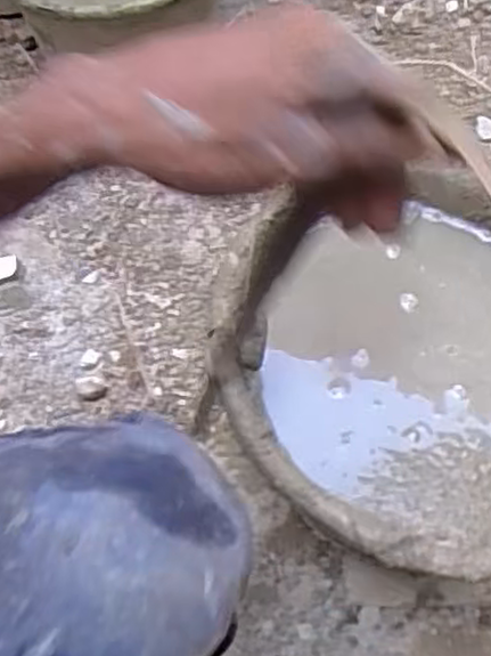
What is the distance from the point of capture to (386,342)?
0.60 metres

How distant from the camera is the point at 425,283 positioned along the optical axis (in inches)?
24.51

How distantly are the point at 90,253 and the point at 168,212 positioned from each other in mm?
100

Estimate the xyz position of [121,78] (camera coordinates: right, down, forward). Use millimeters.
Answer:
(-46, -93, 283)

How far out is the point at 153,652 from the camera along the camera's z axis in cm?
31.9

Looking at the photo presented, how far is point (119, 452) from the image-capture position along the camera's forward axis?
0.34 metres

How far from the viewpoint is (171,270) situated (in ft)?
2.78

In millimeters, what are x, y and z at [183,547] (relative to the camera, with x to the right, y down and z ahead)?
(-25, 85, 328)

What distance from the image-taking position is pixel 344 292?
618 millimetres

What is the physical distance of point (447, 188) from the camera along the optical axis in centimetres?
64.2

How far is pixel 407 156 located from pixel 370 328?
0.993 feet

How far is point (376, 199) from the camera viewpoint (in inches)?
13.64

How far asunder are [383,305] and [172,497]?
321mm

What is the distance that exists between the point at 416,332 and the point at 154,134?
0.37 m

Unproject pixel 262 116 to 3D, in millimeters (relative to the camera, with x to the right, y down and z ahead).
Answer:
(6, -76, 278)

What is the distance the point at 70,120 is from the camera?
28.4 cm
